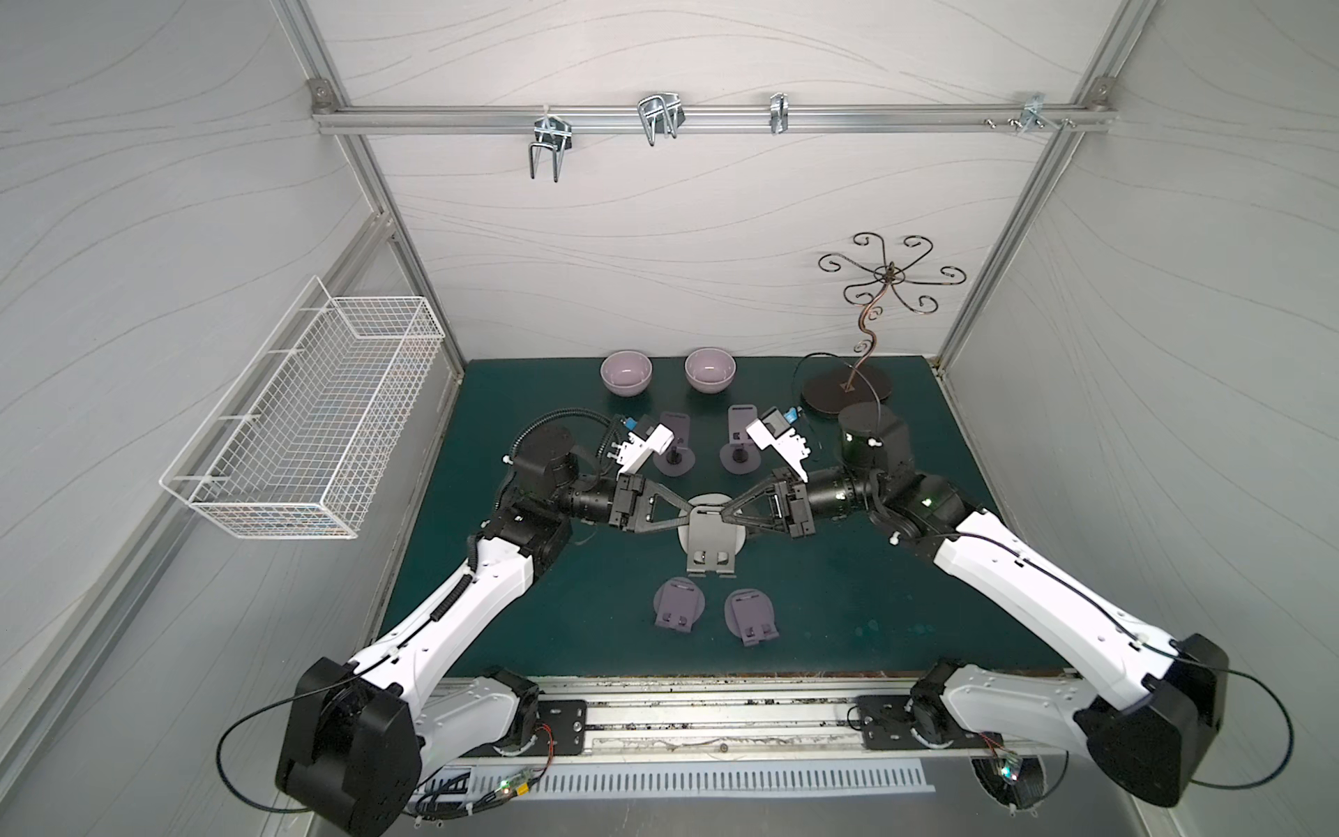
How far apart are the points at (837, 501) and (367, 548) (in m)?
0.82
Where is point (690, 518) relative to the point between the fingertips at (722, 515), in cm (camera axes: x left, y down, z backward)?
3.9, 0.3, 0.4
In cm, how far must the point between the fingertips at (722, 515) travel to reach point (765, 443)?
10.5
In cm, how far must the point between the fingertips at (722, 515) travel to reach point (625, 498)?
12.1
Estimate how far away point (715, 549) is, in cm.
62.6
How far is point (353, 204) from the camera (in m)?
0.89
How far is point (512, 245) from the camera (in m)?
1.02
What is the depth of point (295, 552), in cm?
73.6
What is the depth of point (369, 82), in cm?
80.5
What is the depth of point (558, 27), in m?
0.75
